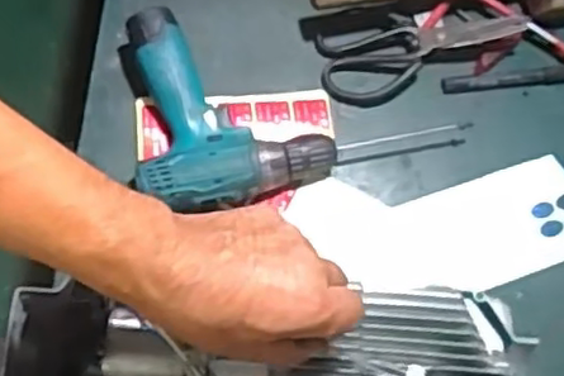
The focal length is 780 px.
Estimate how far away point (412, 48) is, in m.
0.77
